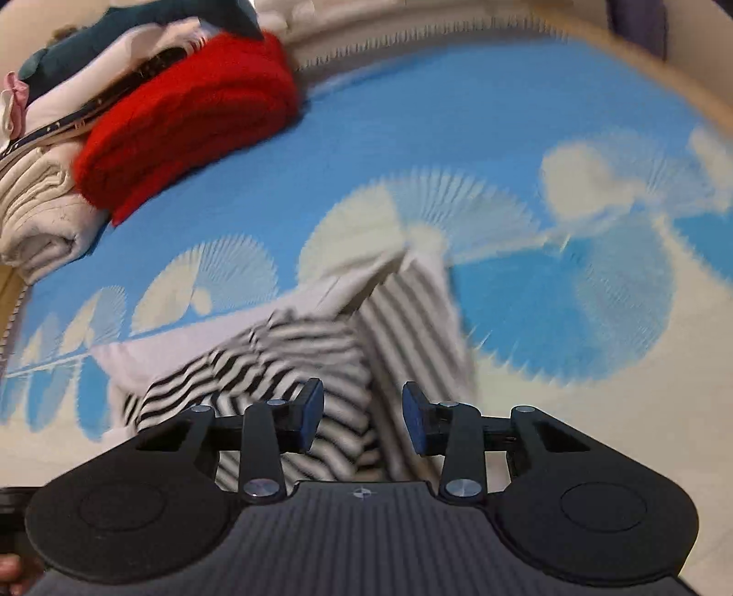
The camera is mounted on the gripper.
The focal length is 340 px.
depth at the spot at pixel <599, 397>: 22.0 cm
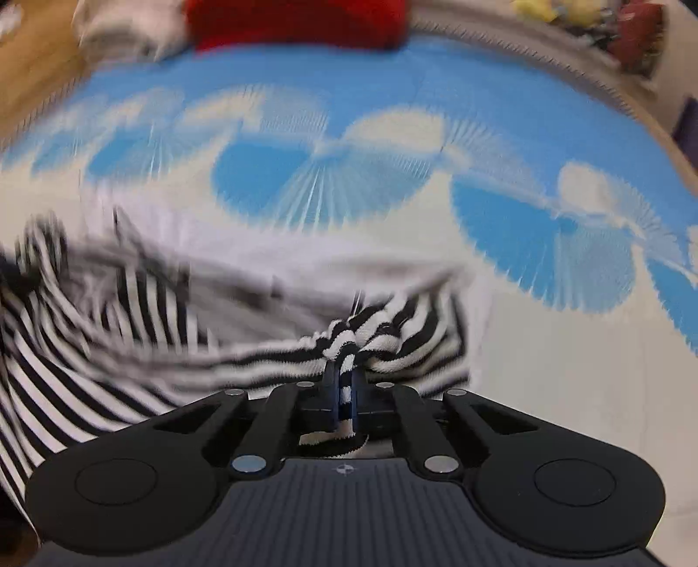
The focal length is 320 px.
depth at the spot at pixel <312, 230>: 29.8 cm
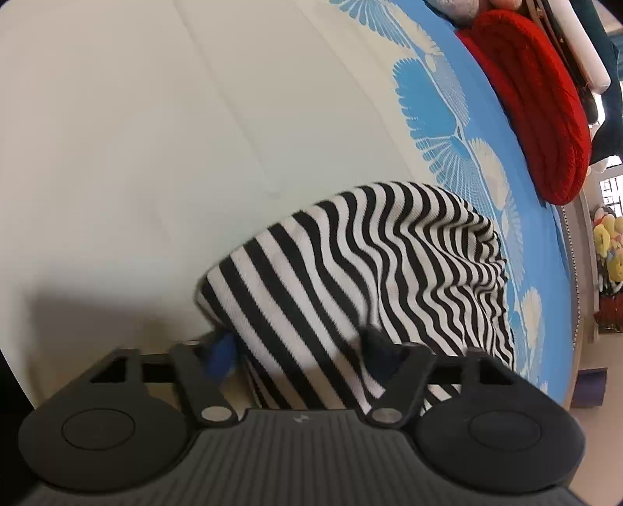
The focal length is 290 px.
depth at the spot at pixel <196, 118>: 17.5 cm
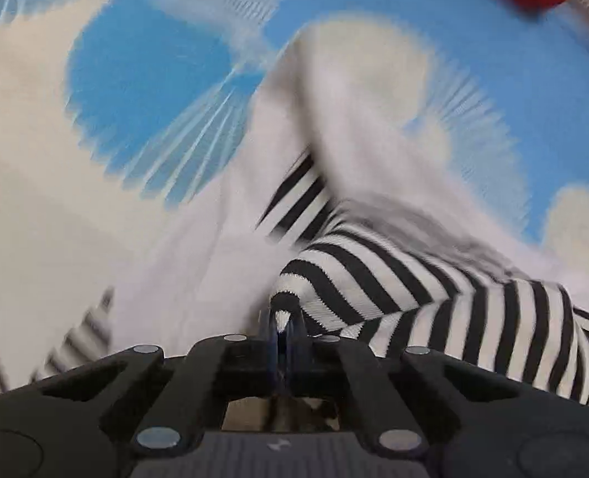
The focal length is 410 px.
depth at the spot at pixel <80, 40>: 25.8 cm
